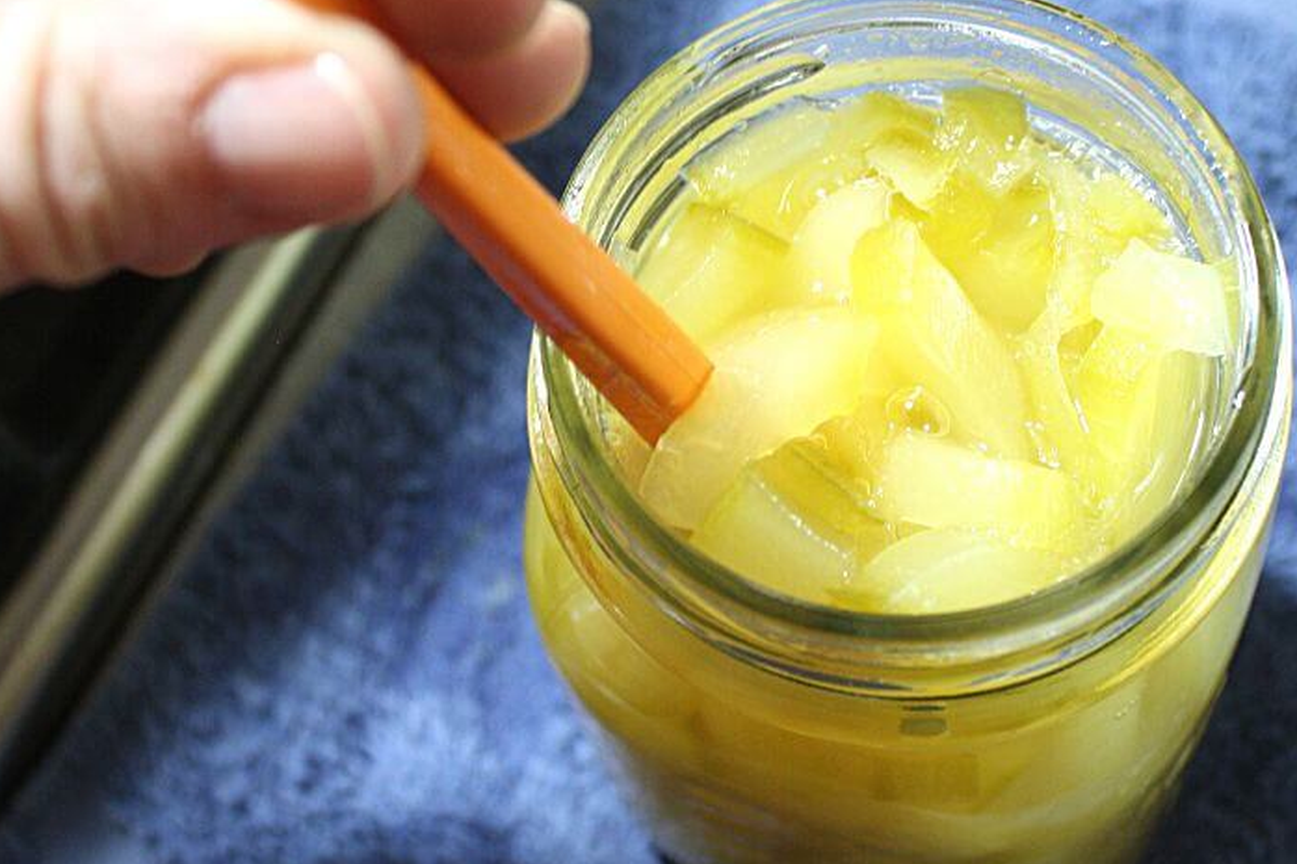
### 1 in wide hole, the jar rim at (x=972, y=628) pass or not
no

